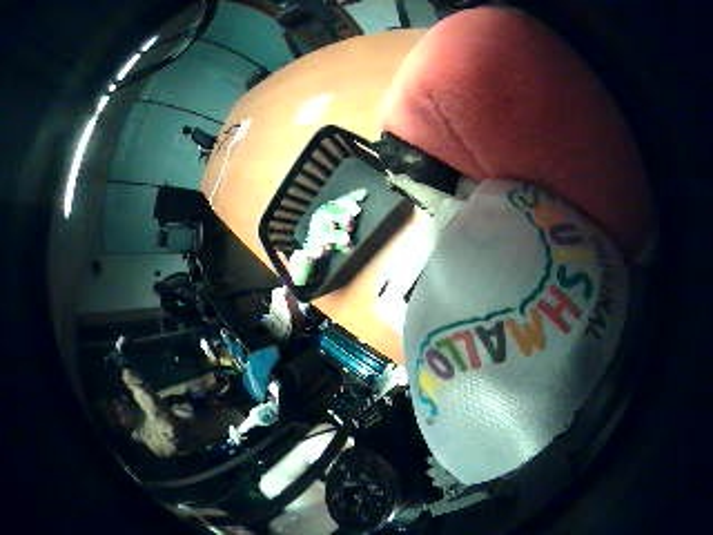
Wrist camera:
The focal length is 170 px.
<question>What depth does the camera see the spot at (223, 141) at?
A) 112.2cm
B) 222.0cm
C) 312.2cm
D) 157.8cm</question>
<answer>A)</answer>
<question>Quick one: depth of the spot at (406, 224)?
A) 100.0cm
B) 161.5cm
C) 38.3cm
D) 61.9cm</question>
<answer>C)</answer>
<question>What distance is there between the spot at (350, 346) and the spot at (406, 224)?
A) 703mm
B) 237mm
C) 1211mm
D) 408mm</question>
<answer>D)</answer>
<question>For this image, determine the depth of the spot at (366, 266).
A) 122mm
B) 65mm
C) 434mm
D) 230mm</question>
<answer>C)</answer>
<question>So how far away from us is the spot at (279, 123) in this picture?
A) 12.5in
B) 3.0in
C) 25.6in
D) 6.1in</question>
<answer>C)</answer>
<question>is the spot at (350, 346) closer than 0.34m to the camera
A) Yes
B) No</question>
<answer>B)</answer>
